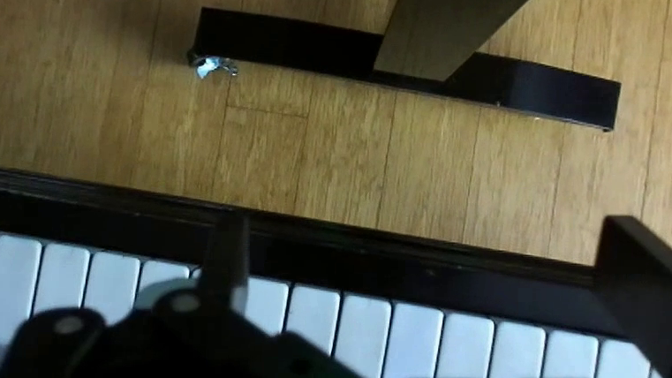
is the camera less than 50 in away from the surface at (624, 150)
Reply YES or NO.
YES
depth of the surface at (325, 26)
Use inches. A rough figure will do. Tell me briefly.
Relative to the camera, the surface at (325, 26) sits at a depth of 36 in.
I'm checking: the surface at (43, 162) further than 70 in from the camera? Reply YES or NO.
NO
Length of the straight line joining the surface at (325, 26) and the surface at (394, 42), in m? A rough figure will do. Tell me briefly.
The Euclidean distance from the surface at (325, 26) to the surface at (394, 42) measures 0.24 m.
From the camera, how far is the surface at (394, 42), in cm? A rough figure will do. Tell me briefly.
The depth of the surface at (394, 42) is 70 cm.
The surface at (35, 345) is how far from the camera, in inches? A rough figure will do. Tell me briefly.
The surface at (35, 345) is at a depth of 4 in.
